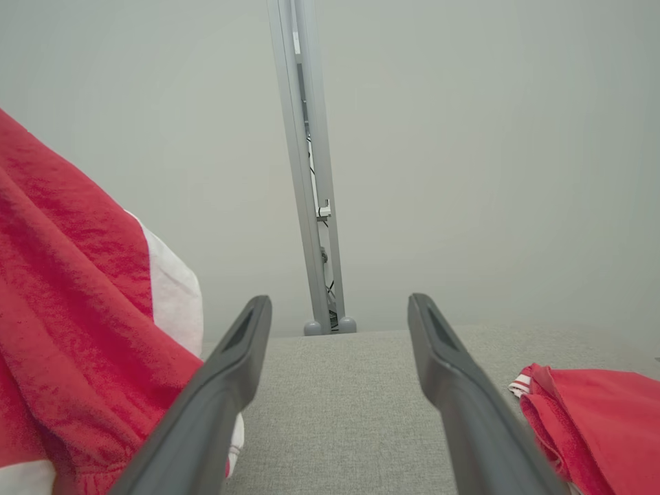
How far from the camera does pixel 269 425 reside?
0.29m

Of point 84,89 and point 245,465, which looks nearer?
point 245,465

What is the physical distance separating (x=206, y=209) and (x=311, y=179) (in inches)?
8.58

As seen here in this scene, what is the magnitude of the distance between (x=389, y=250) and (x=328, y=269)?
0.442 feet

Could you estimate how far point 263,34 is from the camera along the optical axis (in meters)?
0.58

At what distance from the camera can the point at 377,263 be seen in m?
0.70

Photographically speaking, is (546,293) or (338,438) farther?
(546,293)

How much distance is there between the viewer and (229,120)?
628mm

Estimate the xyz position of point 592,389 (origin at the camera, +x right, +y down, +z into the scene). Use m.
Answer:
(0.202, 0.109, 0.253)

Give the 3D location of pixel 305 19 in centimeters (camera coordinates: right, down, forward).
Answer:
(-4.1, -38.7, 56.9)

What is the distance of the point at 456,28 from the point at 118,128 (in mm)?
633

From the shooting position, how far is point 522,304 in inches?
27.57

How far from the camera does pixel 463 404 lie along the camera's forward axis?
0.07m

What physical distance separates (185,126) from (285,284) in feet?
1.19

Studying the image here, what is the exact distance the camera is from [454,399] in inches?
2.80

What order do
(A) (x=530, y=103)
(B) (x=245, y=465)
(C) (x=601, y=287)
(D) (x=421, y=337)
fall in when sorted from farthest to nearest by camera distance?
(C) (x=601, y=287), (A) (x=530, y=103), (B) (x=245, y=465), (D) (x=421, y=337)

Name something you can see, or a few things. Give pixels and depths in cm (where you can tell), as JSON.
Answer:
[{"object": "folded garment", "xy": [639, 426], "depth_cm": 21.7}, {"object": "hanging garment", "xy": [33, 275]}]

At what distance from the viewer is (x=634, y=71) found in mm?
552
